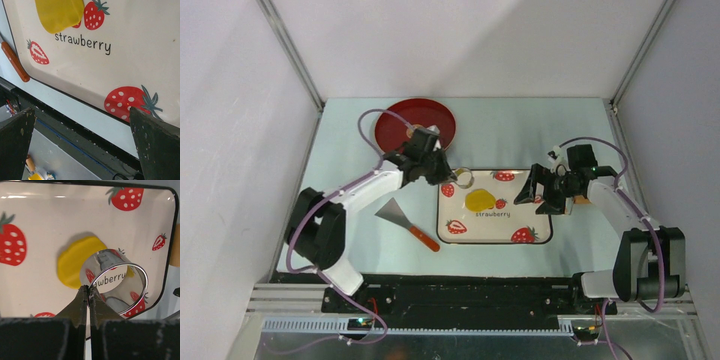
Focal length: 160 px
From the end effector fingertips to the dough @ (59, 13) it is 16.0 centimetres.
The approach depth from the fingertips to the orange handle @ (15, 61) is about 22.4 centimetres.
With the gripper as reference, the orange handle @ (15, 61) sits to the left.
